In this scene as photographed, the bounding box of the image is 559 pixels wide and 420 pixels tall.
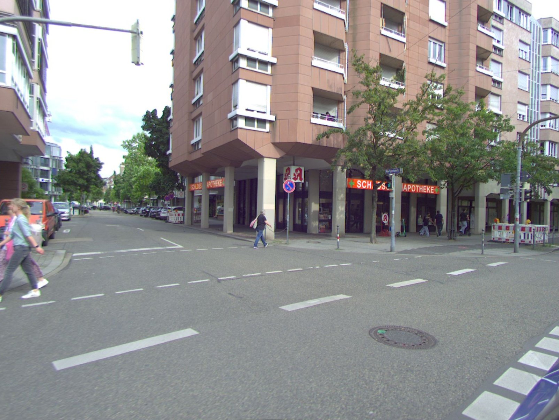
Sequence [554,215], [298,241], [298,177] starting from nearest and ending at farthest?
[298,241]
[298,177]
[554,215]

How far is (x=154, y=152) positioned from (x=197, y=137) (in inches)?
607

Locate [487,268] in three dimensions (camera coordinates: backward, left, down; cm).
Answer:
(-1006, -597, 162)

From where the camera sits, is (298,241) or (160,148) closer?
(298,241)

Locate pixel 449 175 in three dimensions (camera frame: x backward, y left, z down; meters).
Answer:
(-21.85, -10.62, -2.09)

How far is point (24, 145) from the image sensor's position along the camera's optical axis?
2140 cm

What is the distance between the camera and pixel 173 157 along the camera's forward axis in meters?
29.4

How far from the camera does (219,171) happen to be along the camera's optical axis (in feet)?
103

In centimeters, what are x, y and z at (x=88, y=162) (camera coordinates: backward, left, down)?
(-4881, 2717, -651)

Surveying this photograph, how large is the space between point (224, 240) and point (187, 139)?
11.6 meters

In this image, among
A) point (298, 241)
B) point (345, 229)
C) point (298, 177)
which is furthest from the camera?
point (345, 229)

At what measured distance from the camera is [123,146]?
186ft

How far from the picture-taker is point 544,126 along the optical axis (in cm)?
3453

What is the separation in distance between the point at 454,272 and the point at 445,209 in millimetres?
18114

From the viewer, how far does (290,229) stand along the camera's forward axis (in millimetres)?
25285

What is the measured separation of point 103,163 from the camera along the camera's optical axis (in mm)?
52047

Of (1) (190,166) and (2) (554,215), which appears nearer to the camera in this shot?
(1) (190,166)

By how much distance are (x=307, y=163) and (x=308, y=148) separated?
3.63 m

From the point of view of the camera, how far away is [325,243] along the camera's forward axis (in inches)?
656

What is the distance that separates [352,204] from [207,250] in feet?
48.3

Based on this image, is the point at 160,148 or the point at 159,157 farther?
the point at 159,157

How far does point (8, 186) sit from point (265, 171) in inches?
763

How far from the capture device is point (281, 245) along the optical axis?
15.6 meters
